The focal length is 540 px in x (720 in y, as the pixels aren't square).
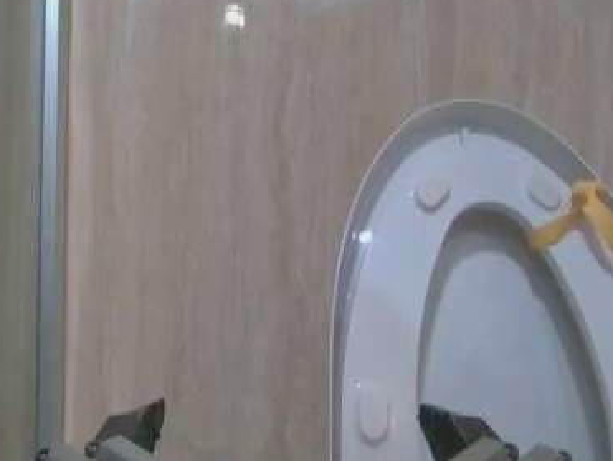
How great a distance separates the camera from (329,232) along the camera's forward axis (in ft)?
2.91

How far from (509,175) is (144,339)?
570 millimetres

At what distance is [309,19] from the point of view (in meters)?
0.92

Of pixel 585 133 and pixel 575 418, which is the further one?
pixel 585 133

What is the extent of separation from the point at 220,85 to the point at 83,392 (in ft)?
1.43

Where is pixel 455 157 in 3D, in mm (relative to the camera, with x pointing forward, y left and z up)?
(631, -167, 61)

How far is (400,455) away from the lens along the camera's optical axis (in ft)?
1.74

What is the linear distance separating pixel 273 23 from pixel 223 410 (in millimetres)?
485

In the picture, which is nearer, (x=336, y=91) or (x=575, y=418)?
(x=575, y=418)

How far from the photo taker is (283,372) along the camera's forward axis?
34.14 inches

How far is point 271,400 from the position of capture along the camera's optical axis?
862 millimetres

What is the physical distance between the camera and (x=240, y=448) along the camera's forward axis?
2.800 ft

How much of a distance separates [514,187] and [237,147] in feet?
1.46

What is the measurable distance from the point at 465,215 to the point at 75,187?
0.60 meters

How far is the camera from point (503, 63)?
0.94 metres

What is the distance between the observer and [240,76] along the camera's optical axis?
2.961 feet

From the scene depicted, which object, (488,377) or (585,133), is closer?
(488,377)

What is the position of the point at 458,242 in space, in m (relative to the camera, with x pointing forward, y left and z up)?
(0.620, -0.168, -0.011)

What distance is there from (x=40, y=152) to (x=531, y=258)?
2.284ft

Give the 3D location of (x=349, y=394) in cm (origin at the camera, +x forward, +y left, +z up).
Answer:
(54.0, -4.1, -12.3)

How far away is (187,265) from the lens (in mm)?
870
